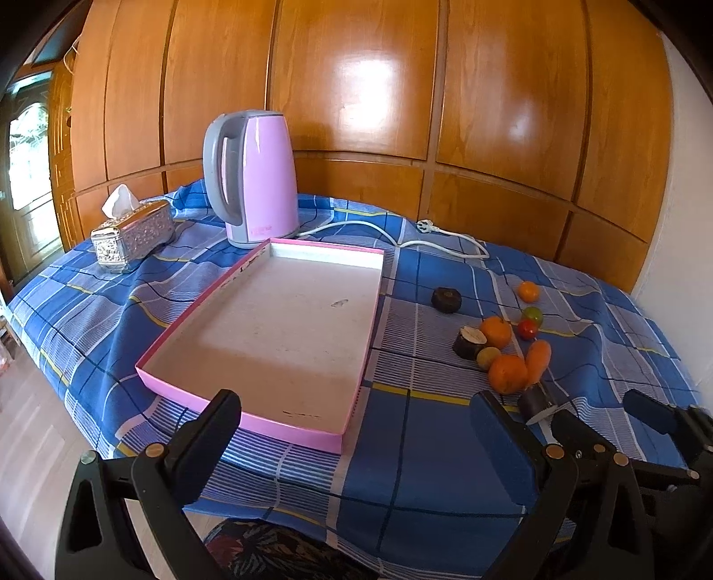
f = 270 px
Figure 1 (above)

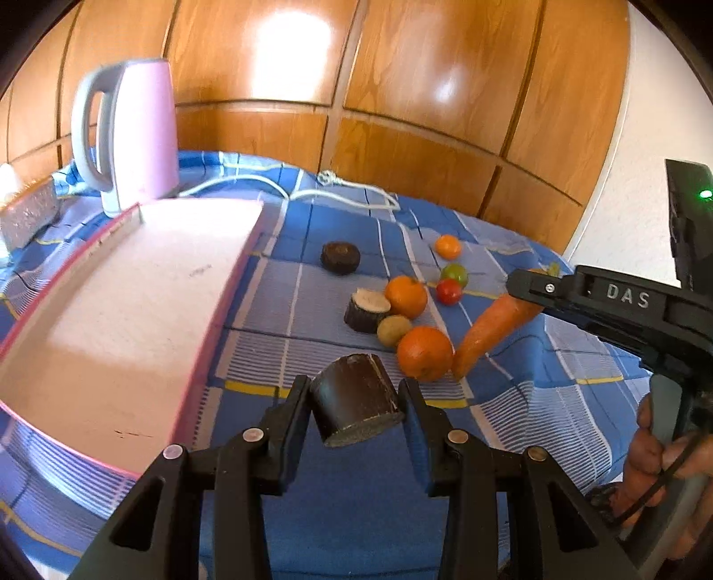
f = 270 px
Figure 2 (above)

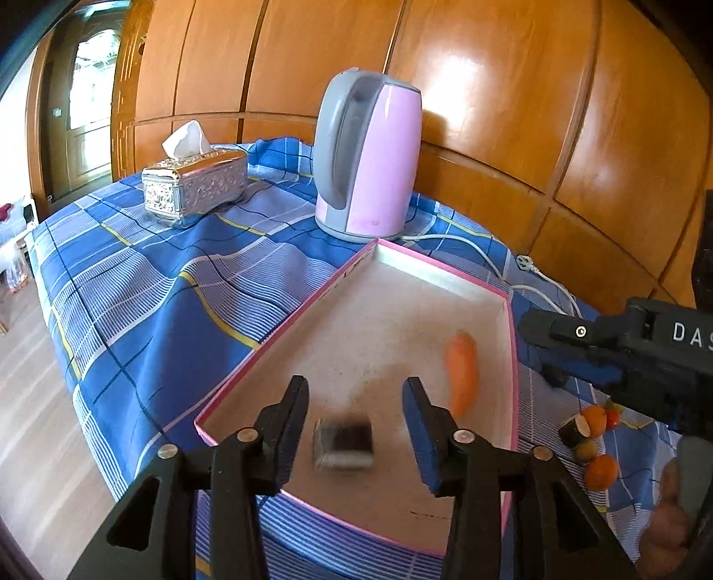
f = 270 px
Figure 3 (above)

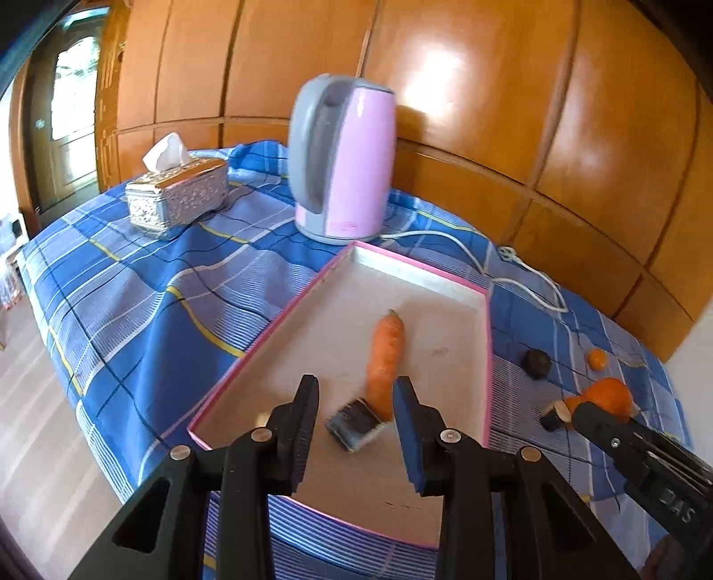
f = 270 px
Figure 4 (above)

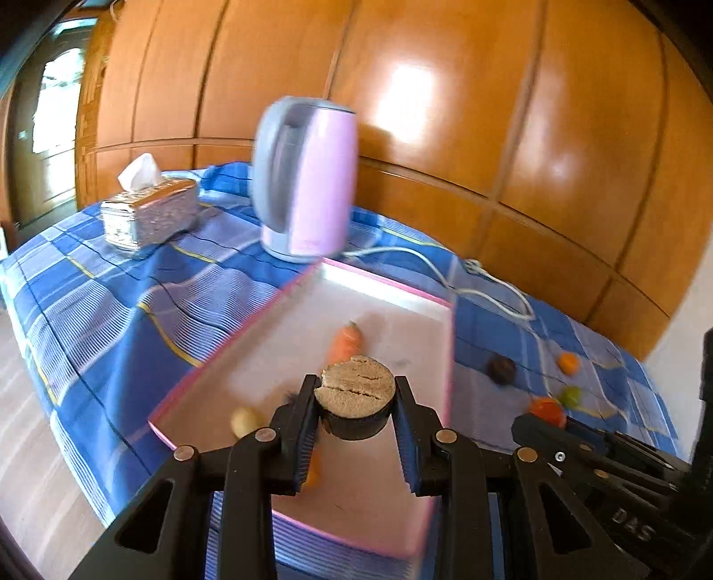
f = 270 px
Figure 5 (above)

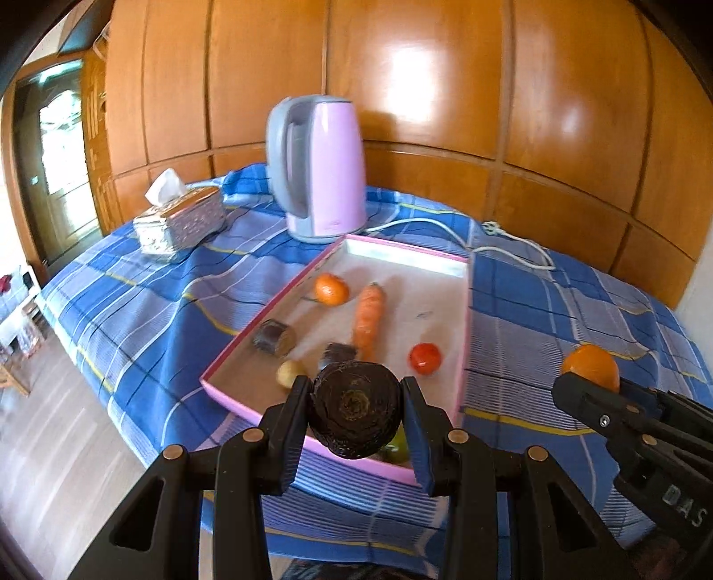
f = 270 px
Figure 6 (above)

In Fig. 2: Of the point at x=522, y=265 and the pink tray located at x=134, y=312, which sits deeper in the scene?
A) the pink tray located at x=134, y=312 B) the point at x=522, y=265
B) the point at x=522, y=265

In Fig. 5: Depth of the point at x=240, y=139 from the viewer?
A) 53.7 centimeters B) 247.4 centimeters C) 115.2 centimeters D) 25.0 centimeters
A) 53.7 centimeters

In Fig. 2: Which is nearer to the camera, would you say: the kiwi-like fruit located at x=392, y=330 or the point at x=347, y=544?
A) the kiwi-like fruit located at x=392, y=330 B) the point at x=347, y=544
B) the point at x=347, y=544

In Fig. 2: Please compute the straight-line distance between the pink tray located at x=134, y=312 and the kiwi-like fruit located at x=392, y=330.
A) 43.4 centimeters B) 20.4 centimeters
B) 20.4 centimeters

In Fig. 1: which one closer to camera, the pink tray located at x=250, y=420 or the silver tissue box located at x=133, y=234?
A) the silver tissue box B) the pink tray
B) the pink tray

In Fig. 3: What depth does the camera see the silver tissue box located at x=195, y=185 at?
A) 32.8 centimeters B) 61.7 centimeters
A) 32.8 centimeters

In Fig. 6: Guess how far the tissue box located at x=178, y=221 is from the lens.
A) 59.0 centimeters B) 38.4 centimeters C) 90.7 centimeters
B) 38.4 centimeters

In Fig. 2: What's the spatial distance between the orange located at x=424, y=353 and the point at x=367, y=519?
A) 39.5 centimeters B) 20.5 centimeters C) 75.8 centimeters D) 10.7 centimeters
D) 10.7 centimeters

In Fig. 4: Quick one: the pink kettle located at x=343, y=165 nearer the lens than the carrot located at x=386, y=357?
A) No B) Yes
A) No

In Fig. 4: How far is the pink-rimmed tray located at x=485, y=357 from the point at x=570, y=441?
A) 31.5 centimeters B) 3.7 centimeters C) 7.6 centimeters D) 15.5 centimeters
D) 15.5 centimeters

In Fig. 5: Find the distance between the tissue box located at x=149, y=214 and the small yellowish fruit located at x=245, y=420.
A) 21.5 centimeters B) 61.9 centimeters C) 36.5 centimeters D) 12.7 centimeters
C) 36.5 centimeters

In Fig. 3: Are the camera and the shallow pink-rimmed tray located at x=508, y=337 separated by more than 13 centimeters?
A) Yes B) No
A) Yes

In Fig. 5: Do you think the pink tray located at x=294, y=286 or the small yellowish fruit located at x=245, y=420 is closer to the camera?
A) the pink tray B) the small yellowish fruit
B) the small yellowish fruit

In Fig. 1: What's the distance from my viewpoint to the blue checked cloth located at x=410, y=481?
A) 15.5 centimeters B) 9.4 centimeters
A) 15.5 centimeters

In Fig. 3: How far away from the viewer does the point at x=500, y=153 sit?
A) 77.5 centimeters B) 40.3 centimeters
B) 40.3 centimeters

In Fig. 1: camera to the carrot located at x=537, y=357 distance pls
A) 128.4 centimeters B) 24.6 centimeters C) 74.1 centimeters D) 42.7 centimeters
B) 24.6 centimeters

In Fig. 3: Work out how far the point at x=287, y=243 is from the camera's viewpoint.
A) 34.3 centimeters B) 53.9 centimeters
A) 34.3 centimeters

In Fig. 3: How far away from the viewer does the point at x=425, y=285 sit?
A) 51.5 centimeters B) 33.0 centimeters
B) 33.0 centimeters

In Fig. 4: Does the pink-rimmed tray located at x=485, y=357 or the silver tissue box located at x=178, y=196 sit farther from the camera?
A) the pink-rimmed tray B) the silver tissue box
B) the silver tissue box

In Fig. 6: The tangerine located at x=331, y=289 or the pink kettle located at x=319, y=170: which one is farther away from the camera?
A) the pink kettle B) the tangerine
A) the pink kettle

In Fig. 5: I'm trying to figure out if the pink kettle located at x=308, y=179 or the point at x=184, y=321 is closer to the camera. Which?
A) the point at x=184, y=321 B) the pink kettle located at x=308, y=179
A) the point at x=184, y=321

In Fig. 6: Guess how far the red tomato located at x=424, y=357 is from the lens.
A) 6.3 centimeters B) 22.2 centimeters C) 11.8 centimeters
B) 22.2 centimeters

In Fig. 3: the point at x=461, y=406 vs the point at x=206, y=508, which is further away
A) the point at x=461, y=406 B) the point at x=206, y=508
A) the point at x=461, y=406

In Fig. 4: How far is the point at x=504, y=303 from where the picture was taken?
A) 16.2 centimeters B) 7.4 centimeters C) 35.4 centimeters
C) 35.4 centimeters

